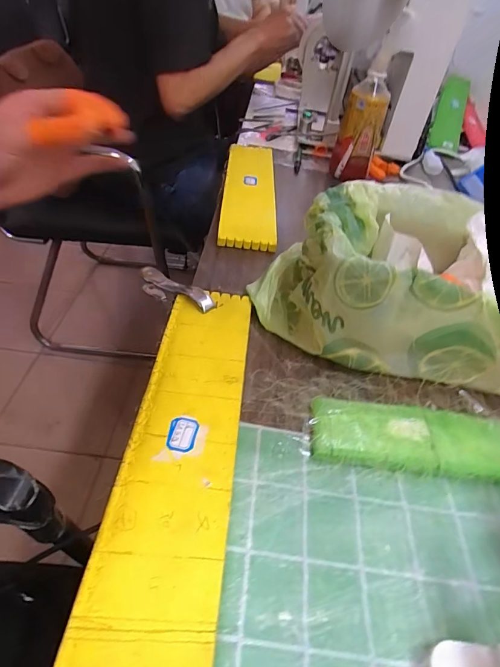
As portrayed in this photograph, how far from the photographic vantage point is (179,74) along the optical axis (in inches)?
31.71

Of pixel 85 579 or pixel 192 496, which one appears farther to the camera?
pixel 192 496

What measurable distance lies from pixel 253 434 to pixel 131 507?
109 mm

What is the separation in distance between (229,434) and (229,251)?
0.928 ft

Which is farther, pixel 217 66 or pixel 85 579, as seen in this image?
pixel 217 66

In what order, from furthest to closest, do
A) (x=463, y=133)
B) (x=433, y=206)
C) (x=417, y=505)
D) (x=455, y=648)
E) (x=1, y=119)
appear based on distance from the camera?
(x=463, y=133) > (x=433, y=206) > (x=1, y=119) > (x=417, y=505) > (x=455, y=648)

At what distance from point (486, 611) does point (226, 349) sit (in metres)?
0.267

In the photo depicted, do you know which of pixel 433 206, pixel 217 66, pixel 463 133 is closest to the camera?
pixel 433 206

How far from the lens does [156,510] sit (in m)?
0.260

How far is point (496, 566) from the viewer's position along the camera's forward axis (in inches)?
10.75

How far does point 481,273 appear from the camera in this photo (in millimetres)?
378

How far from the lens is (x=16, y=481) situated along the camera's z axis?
318 millimetres

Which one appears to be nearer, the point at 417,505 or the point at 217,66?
the point at 417,505

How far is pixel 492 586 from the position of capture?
263 millimetres

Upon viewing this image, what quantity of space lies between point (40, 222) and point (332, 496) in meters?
0.898

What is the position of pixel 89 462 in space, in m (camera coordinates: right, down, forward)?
(-0.408, 0.327, 0.992)

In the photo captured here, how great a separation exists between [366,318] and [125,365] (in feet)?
3.252

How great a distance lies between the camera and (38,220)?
35.30 inches

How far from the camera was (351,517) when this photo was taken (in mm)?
283

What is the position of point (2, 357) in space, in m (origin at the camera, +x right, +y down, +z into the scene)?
(-0.756, 0.073, 1.197)

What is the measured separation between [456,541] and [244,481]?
0.521 feet

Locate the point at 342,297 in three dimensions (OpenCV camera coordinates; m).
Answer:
(0.080, -0.031, 0.339)

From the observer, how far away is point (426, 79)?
69.1cm
